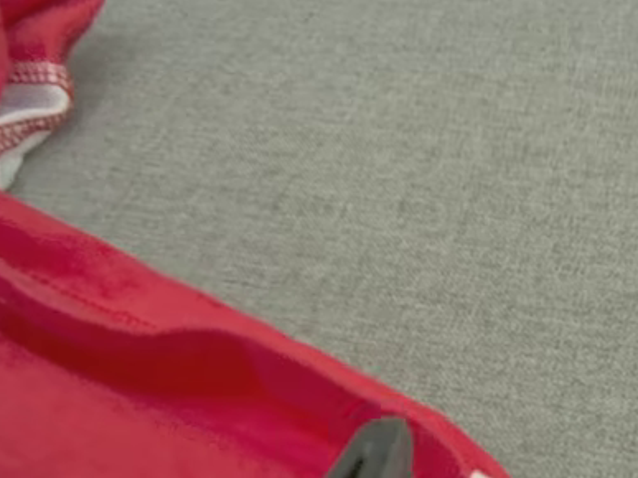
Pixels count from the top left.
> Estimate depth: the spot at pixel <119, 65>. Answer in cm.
24.6 centimeters or so.
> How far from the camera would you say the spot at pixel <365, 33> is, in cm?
It's 23.5 centimeters away.
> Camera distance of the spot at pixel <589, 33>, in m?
That's 0.218 meters.
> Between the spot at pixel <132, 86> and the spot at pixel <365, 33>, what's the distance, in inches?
~2.4 inches
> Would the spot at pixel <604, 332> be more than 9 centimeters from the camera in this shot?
yes
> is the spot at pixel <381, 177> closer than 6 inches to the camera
no
